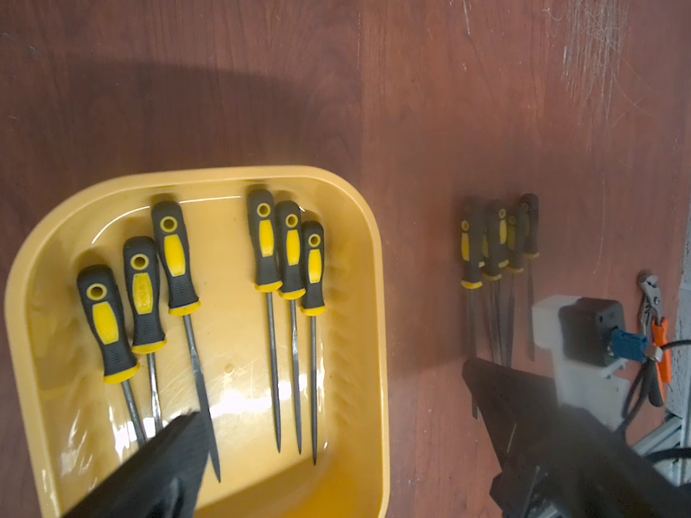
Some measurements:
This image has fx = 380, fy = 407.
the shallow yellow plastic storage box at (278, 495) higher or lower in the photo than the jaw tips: lower
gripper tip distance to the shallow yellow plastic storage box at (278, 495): 24 centimeters
